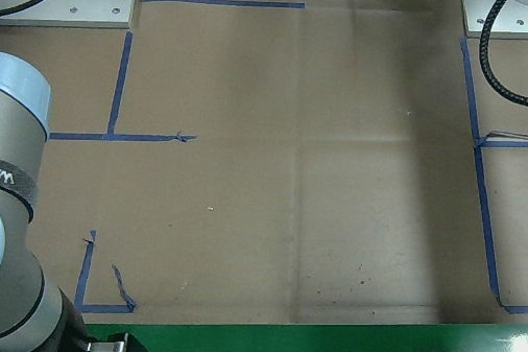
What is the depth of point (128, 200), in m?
0.91
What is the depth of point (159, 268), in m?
0.87
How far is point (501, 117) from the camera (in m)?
1.00
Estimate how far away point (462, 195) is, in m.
0.94
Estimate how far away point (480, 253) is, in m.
0.90
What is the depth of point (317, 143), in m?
0.97
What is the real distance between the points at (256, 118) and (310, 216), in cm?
17.1
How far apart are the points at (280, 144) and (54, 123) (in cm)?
30.0
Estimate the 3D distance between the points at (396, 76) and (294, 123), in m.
0.17
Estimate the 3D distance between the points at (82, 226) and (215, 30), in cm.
34.7
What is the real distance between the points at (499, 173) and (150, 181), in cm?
45.5
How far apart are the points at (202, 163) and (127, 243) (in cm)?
14.2
